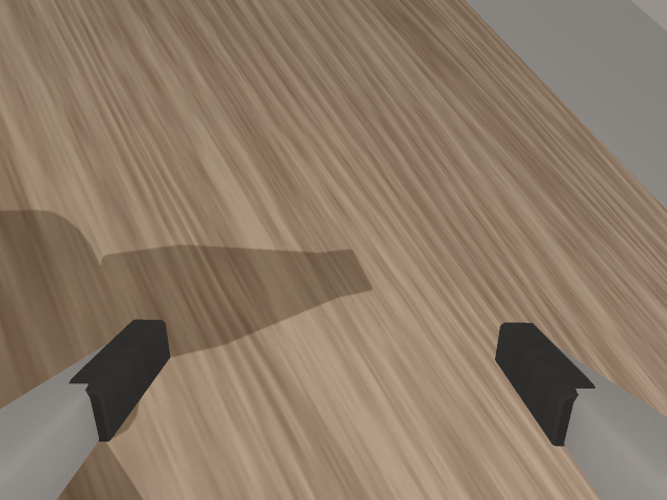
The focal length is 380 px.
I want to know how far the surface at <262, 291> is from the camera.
13.4 centimetres
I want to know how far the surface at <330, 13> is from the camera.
23.8 centimetres
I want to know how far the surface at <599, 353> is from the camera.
17.2 centimetres
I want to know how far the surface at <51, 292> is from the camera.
11.3 centimetres
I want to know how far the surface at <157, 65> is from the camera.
17.0 centimetres
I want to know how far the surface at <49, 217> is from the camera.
12.3 centimetres
